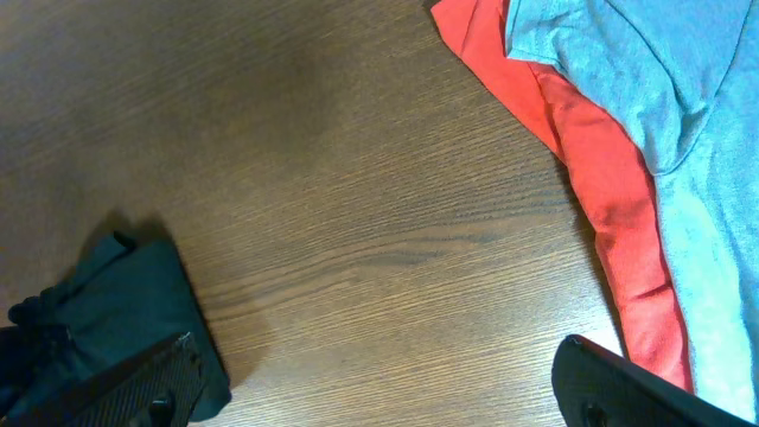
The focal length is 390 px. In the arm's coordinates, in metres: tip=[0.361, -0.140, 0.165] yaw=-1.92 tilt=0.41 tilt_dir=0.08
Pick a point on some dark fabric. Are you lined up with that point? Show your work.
Dark fabric: pixel (112, 310)
Going straight down, the gripper lands at: (422, 248)
Gap right in the image ≈ -0.250 m
Gap up in the image ≈ -0.058 m
Image right, in the arm's axes = (cos(yaw), sin(yaw)) = (cos(-1.92), sin(-1.92)) = (-0.342, -0.940)
Image up, in the arm's axes = (-sin(yaw), cos(yaw)) = (0.940, -0.342)
Move = gap right * image right + gap up * image up = -0.250 * (-0.342, -0.940) + (-0.058) * (0.940, -0.342) = (0.031, 0.255) m
Target = tip + move = (0.361, -0.140) + (0.031, 0.255) = (0.392, 0.115) m
Distance to move = sqrt(0.031^2 + 0.255^2) = 0.257 m
Lined up (within 0.02 m)? 0.257 >= 0.02, so no
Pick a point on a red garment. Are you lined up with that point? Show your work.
Red garment: pixel (586, 138)
Going straight down, the gripper lands at: (422, 248)
Gap right in the image ≈ 0.096 m
Gap up in the image ≈ 0.070 m
Image right, in the arm's axes = (cos(yaw), sin(yaw)) = (cos(-1.92), sin(-1.92)) = (-0.342, -0.940)
Image up, in the arm's axes = (-sin(yaw), cos(yaw)) = (0.940, -0.342)
Move = gap right * image right + gap up * image up = 0.096 * (-0.342, -0.940) + 0.070 * (0.940, -0.342) = (0.033, -0.114) m
Target = tip + move = (0.361, -0.140) + (0.033, -0.114) = (0.394, -0.254) m
Distance to move = sqrt(0.033^2 + (-0.114)^2) = 0.119 m
Lined up (within 0.02 m)? 0.119 >= 0.02, so no
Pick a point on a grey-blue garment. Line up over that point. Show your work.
Grey-blue garment: pixel (657, 57)
Going straight down, the gripper lands at: (422, 248)
Gap right in the image ≈ 0.128 m
Gap up in the image ≈ 0.113 m
Image right, in the arm's axes = (cos(yaw), sin(yaw)) = (cos(-1.92), sin(-1.92)) = (-0.342, -0.940)
Image up, in the arm's axes = (-sin(yaw), cos(yaw)) = (0.940, -0.342)
Move = gap right * image right + gap up * image up = 0.128 * (-0.342, -0.940) + 0.113 * (0.940, -0.342) = (0.062, -0.159) m
Target = tip + move = (0.361, -0.140) + (0.062, -0.159) = (0.423, -0.299) m
Distance to move = sqrt(0.062^2 + (-0.159)^2) = 0.171 m
Lined up before the move (within 0.02 m)? 0.171 >= 0.02, so no
